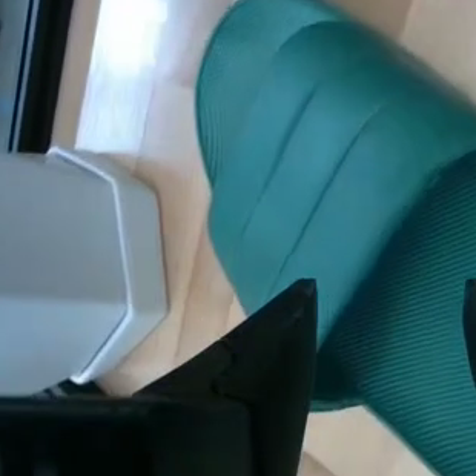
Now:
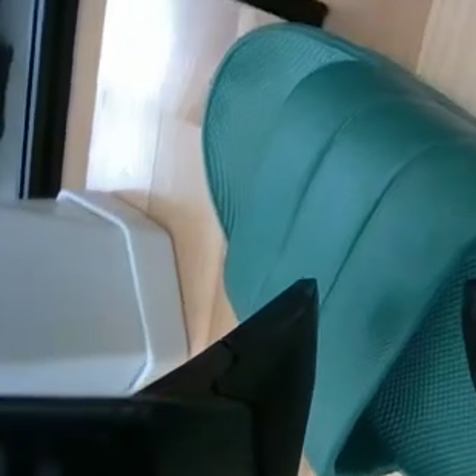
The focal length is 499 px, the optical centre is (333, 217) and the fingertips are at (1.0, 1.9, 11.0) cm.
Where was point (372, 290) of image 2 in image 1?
[342, 227]
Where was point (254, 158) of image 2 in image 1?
[244, 115]
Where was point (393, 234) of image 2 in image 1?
[363, 175]
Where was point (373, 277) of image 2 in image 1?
[343, 216]
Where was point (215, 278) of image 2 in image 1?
[199, 231]
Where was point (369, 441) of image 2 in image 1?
[333, 370]
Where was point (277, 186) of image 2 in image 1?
[261, 135]
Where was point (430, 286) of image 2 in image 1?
[398, 217]
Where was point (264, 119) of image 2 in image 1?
[254, 72]
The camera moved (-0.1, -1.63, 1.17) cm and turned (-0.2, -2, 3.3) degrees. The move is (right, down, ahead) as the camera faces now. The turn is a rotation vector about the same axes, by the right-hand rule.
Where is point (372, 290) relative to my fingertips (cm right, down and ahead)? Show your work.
In image 1: (342, 227)
Lens distortion: small
Without the rotation = (342, 227) rotated by (0.2, 2, -3.3) degrees = (360, 224)
Shift in y = 224 - 290 = -66 px
Pixels from centre = 224 - 217 = 7 px
Depth = (focal length * move down - pixels from centre * move ahead) / shift = (499 * (-1.63) - 7 * 1.17) / (-66) = (-813.37 - 8.19) / (-66) = -821.56 / (-66) = 12.4 cm
Right of the camera = (x - centre x) * depth / focal length = (372 - 333) * 12.4 / 499 = 1.0 cm
Down from the camera = (y - centre y) * depth / focal length = (290 - 217) * 12.4 / 499 = 1.8 cm
Offset = (right, down, depth) - fingertips = (1.0, 1.8, 12.4) - (1.0, 1.9, 11.0) = (0.0, -0.1, 1.4) cm
Between the fingers? maybe
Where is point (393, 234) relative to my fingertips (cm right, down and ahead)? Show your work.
In image 1: (363, 175)
Lens distortion: small
Without the rotation = (363, 175) rotated by (0.2, 2, -3.3) degrees = (378, 171)
Shift in y = 171 - 234 = -63 px
Pixels from centre = 171 - 217 = -46 px
Depth = (focal length * move down - pixels from centre * move ahead) / shift = (499 * (-1.63) - (-46) * 1.17) / (-63) = (-813.37 - (-53.82)) / (-63) = -759.55 / (-63) = 12.1 cm
Right of the camera = (x - centre x) * depth / focal length = (393 - 333) * 12.1 / 499 = 1.5 cm
Down from the camera = (y - centre y) * depth / focal length = (234 - 217) * 12.1 / 499 = 0.4 cm
Offset = (right, down, depth) - fingertips = (1.5, 0.4, 12.1) - (1.0, 1.9, 11.0) = (0.5, -1.5, 1.1) cm
Between the fingers? maybe
